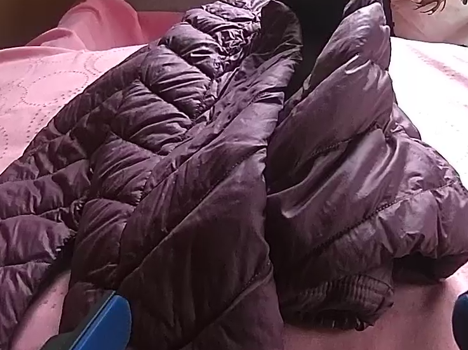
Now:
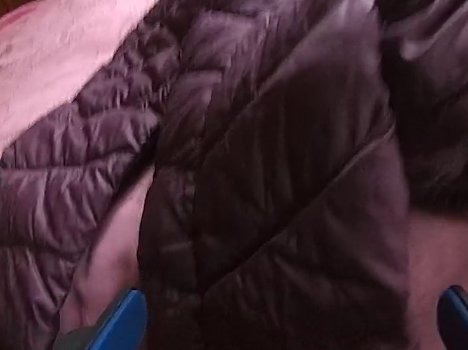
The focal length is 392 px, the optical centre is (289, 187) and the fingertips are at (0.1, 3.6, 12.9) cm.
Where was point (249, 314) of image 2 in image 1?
out of view
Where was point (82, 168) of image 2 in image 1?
[3, 268]
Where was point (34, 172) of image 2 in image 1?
out of view
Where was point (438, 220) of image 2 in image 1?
[307, 333]
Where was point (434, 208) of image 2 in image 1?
[303, 325]
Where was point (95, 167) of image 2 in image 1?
[15, 269]
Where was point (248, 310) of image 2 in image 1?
out of view
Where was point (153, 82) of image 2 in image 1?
[65, 193]
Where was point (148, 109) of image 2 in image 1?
[62, 221]
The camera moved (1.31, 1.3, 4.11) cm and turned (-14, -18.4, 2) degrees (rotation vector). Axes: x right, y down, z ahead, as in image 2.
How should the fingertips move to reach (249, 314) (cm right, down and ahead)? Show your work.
Match in image 1: out of view, so can't triangulate
Estimated depth ~ 13.5 cm
Right of the camera ~ -1.4 cm
Down from the camera ~ 4.6 cm
Offset = (right, down, depth) - fingertips = (-1.4, 4.6, 13.5) - (0.1, 3.6, 12.9) = (-1.5, 1.0, 0.6) cm
Is that point where the fingertips would close? maybe
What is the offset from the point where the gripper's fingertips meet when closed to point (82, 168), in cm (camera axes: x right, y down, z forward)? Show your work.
Match in image 1: (3, 268)
Lens distortion: too large to triangulate
Estimated depth ~ 21.2 cm
Right of the camera ~ -12.5 cm
Down from the camera ~ -1.1 cm
Offset = (right, down, depth) - fingertips = (-12.5, -1.1, 21.2) - (0.1, 3.6, 12.9) = (-12.6, -4.7, 8.3) cm
Is that point where the fingertips would close? no
